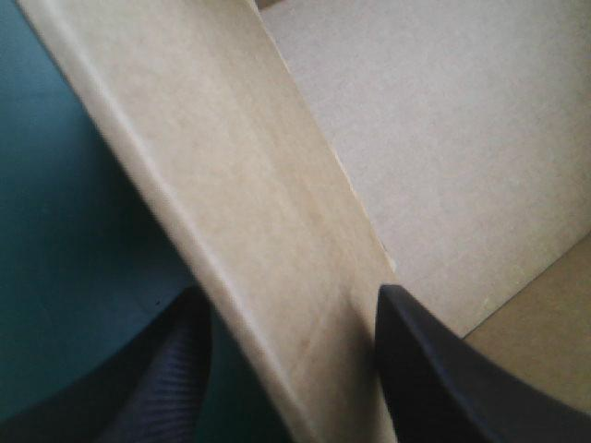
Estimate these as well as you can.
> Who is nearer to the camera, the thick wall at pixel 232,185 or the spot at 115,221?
The thick wall at pixel 232,185.
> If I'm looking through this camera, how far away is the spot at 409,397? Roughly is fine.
About 9 centimeters.
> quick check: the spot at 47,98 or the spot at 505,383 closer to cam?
The spot at 505,383.
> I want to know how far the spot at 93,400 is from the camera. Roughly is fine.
About 7 centimeters.
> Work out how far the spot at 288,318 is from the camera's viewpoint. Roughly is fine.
About 9 centimeters.
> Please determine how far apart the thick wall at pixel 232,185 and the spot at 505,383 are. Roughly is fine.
About 6 centimeters.
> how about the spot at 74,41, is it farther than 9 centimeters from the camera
No.
